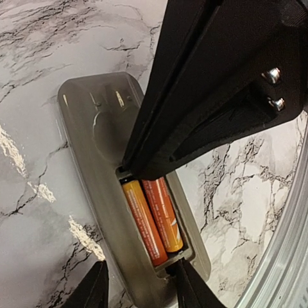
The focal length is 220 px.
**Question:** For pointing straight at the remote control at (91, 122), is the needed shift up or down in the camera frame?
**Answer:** up

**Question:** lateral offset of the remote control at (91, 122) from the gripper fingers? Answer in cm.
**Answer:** 2.4 to the left

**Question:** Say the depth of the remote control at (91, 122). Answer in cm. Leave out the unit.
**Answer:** 10.1

